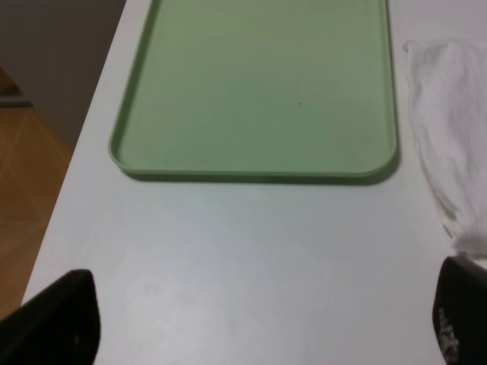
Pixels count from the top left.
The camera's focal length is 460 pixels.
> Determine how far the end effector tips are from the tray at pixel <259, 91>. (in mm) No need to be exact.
Around 341 millimeters.
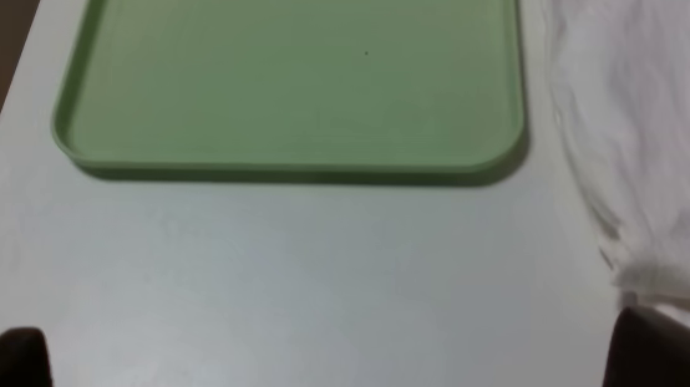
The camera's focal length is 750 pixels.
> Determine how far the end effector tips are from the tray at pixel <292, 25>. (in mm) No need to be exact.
Around 346 millimeters.
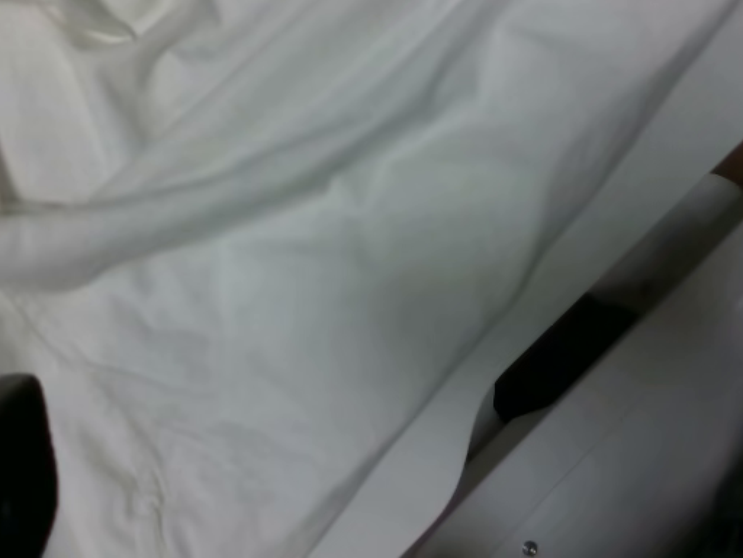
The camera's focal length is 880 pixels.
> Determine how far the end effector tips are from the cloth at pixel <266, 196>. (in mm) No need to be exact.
Around 207 millimeters.
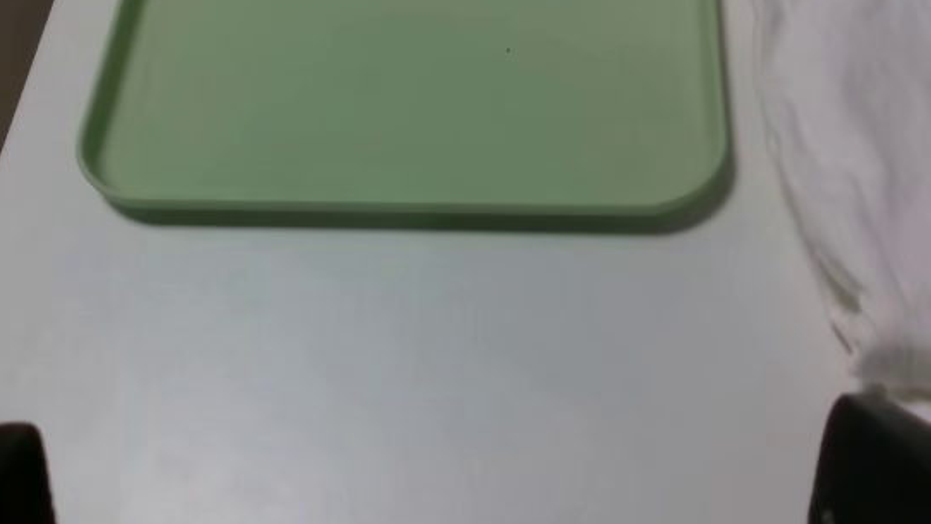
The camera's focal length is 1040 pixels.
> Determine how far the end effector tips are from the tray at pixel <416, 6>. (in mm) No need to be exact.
Around 348 millimeters.
